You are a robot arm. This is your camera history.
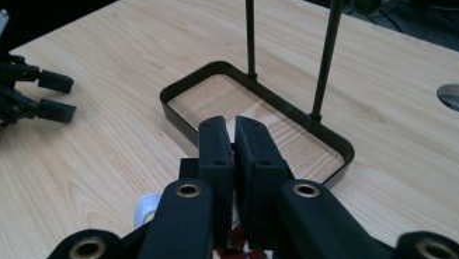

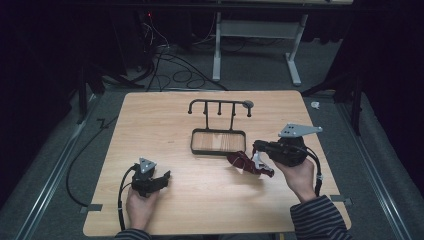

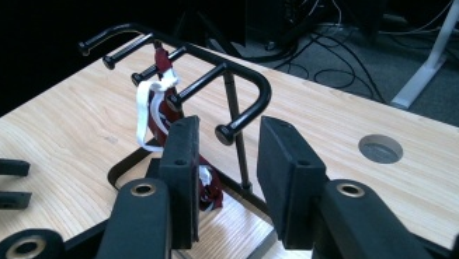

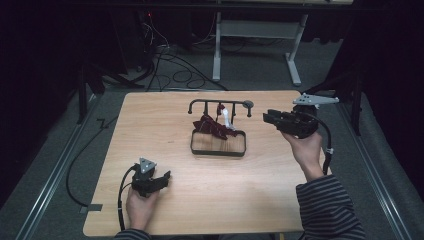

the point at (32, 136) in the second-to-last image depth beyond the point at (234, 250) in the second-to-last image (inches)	6.5
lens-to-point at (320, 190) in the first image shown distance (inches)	2.9
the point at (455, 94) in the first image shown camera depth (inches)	15.1
